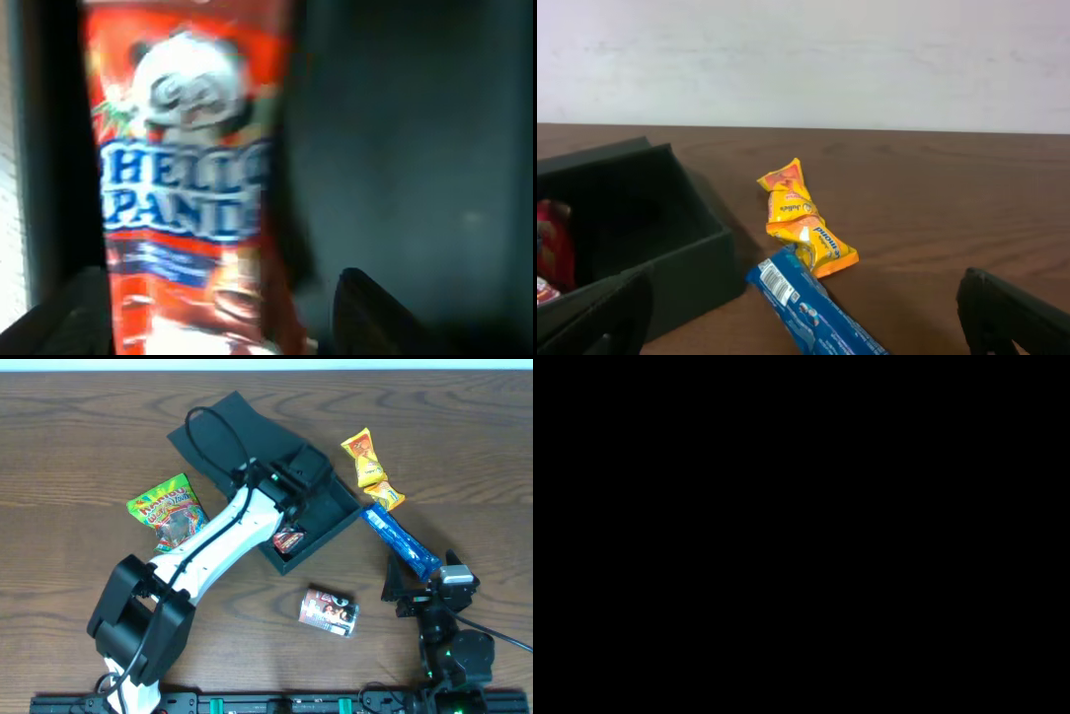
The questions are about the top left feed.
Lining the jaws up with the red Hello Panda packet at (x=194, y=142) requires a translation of 6 millimeters to the left and 12 millimeters up.
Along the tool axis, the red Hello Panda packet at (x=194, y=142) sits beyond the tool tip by 43 millimeters.
